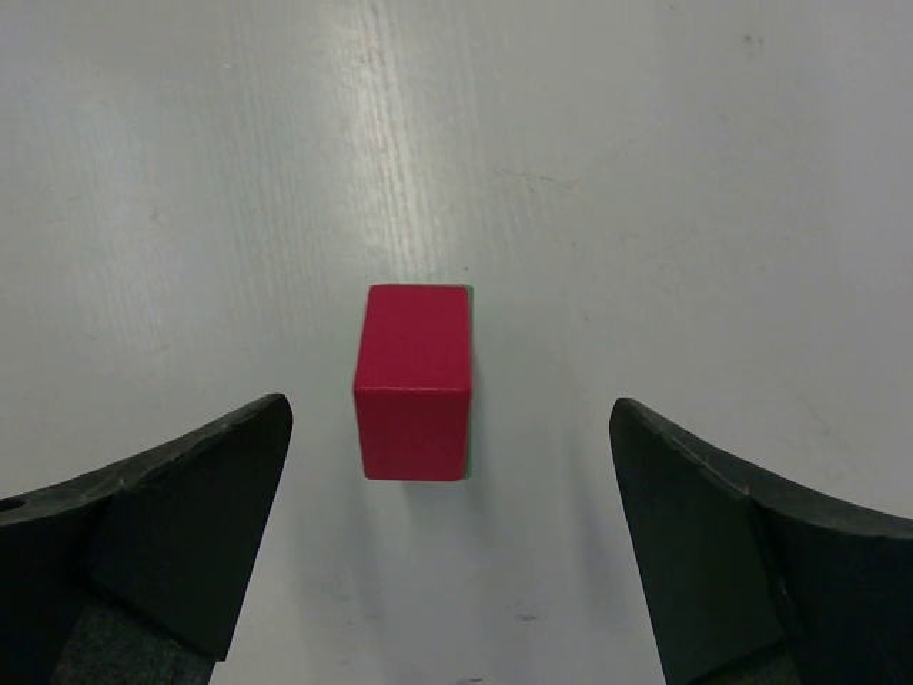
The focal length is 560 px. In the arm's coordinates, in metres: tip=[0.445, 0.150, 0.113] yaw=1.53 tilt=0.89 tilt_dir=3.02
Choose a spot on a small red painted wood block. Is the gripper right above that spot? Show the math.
Small red painted wood block: pixel (414, 374)
Where the gripper would land: (447, 410)
Error right in the image ≈ -0.008 m
Error up in the image ≈ 0.010 m
Image right, in the arm's axes = (cos(yaw), sin(yaw)) = (cos(1.53), sin(1.53)) = (0.041, 0.999)
Image up, in the arm's axes = (-sin(yaw), cos(yaw)) = (-0.999, 0.041)
Move = error right * image right + error up * image up = -0.008 * (0.041, 0.999) + 0.010 * (-0.999, 0.041) = (-0.010, -0.008) m
Target = tip + move = (0.445, 0.150) + (-0.010, -0.008) = (0.435, 0.142) m
Length of the move = sqrt((-0.010)^2 + (-0.008)^2) = 0.013 m
Lined up (within 0.02 m)? 0.013 < 0.02, so yes
